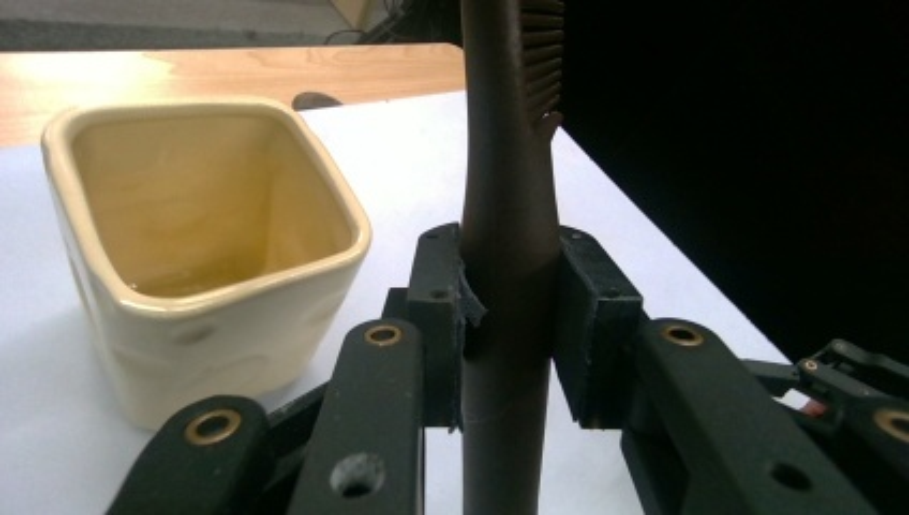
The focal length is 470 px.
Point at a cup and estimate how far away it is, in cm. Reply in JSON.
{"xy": [204, 258], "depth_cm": 22.7}
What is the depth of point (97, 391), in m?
0.195
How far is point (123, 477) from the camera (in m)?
0.182
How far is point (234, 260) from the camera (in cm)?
23.5
